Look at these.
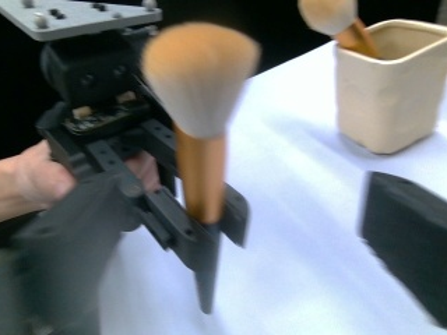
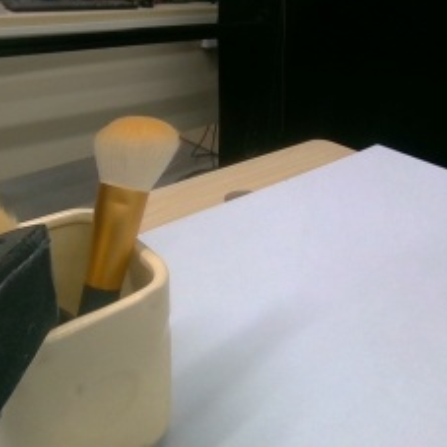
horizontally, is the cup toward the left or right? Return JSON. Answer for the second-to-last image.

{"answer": "right"}

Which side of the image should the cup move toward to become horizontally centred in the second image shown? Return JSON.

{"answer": "right"}

